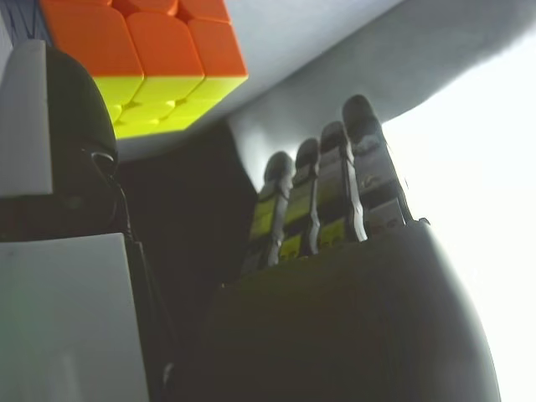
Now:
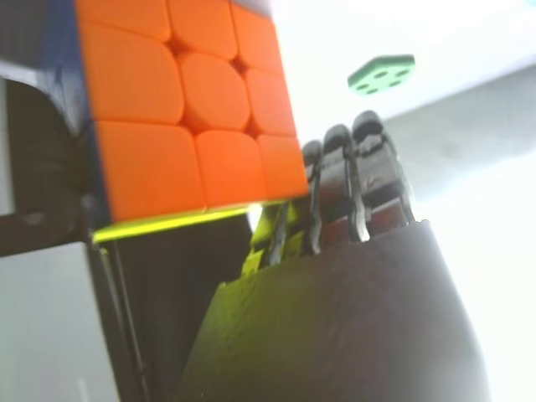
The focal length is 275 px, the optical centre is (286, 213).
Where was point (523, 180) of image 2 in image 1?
[486, 78]
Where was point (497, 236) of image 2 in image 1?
[464, 137]
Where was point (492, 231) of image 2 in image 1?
[459, 133]
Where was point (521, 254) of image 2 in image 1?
[486, 150]
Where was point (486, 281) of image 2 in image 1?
[455, 182]
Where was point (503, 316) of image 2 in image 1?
[473, 210]
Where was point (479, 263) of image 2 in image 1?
[448, 166]
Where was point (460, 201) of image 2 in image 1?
[428, 109]
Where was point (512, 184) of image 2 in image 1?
[476, 84]
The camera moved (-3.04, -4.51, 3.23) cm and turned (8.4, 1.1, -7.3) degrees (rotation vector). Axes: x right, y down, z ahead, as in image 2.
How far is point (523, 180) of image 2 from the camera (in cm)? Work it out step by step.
In image 1: (486, 78)
Lens distortion: small
Corrected for the turn = (486, 78) rotated by (-8.4, -1.1, 7.3) degrees = (480, 150)
Parallax in x = 480 - 523 = -43 px
Pixels from centre = 480 - 286 = 194 px
Depth = (focal length × move right - pixels from centre × move ahead) / parallax = (275 × (-3.04) - 194 × 3.23) / (-43) = (-836 - 626.62) / (-43) = -1462.62 / (-43) = 34.0 cm
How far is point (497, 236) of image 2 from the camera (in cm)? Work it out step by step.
In image 1: (464, 137)
Lens distortion: small
Corrected for the turn = (464, 137) rotated by (-8.4, -1.1, 7.3) degrees = (458, 201)
Parallax in x = 458 - 497 = -39 px
Pixels from centre = 458 - 286 = 172 px
Depth = (focal length × move right - pixels from centre × move ahead) / parallax = (275 × (-3.04) - 172 × 3.23) / (-39) = (-836 - 555.56) / (-39) = -1391.56 / (-39) = 35.7 cm
